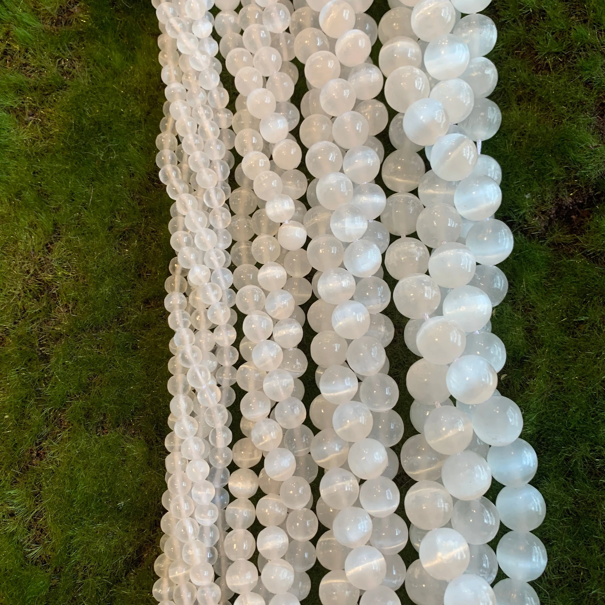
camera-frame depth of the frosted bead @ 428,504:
0.155 meters
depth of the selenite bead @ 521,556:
0.157 meters
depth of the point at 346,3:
0.174 meters
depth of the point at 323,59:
0.175 meters
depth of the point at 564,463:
0.182 meters
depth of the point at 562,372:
0.186 meters
